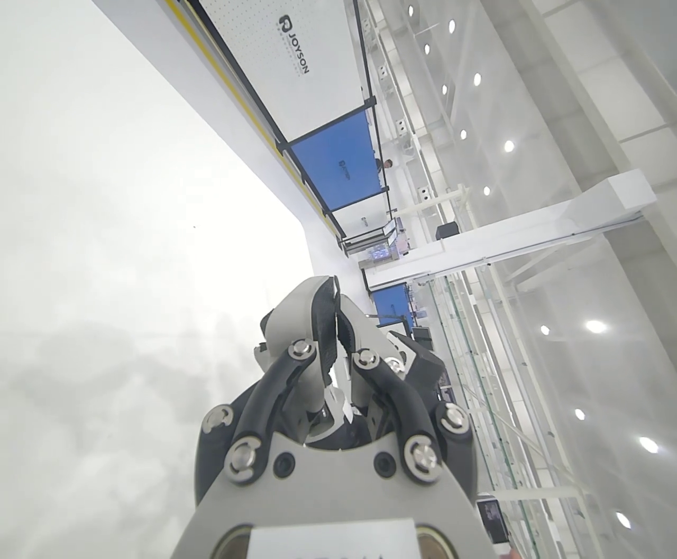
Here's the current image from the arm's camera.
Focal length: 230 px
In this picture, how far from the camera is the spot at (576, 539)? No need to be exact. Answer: Roughly 344 cm.
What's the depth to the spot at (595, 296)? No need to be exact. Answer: The spot at (595, 296) sits about 264 cm away.
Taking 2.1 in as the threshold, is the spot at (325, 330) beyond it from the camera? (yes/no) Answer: yes
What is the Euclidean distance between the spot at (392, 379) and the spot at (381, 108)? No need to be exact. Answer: Around 531 cm.
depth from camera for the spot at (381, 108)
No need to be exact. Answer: Maybe 423 cm.
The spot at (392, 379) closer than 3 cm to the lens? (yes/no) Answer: no
